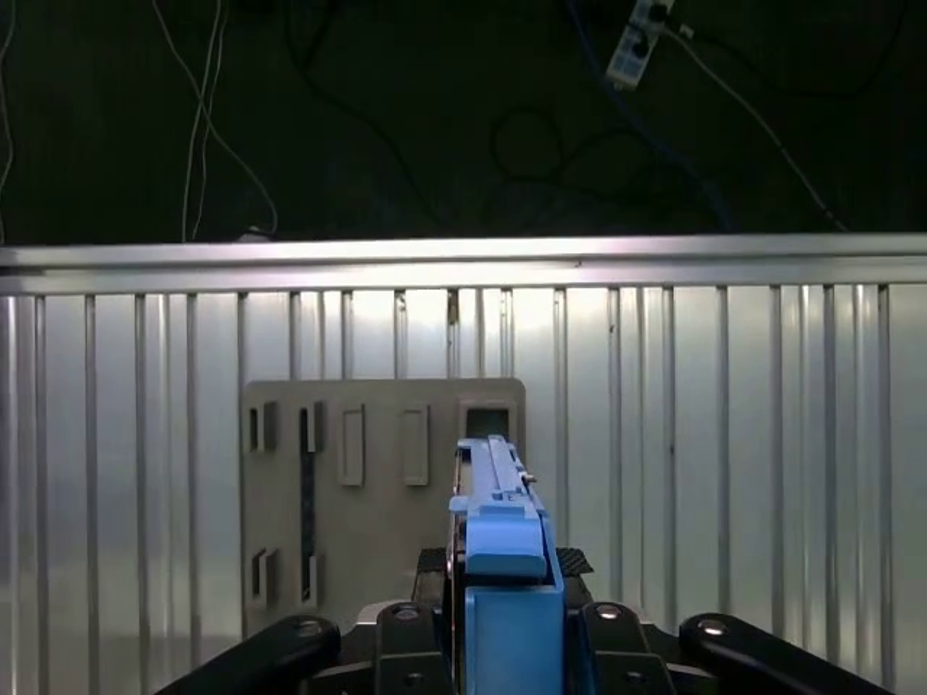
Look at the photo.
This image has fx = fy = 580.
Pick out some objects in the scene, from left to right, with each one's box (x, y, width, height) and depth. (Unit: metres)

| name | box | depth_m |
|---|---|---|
| gray plastic plate | [242, 379, 287, 255] | 0.414 |
| black cable | [282, 0, 163, 226] | 1.286 |
| black cable | [481, 106, 221, 121] | 1.269 |
| blue cable | [566, 0, 170, 232] | 1.266 |
| white power strip | [607, 0, 68, 91] | 1.267 |
| black cable | [694, 0, 216, 101] | 1.266 |

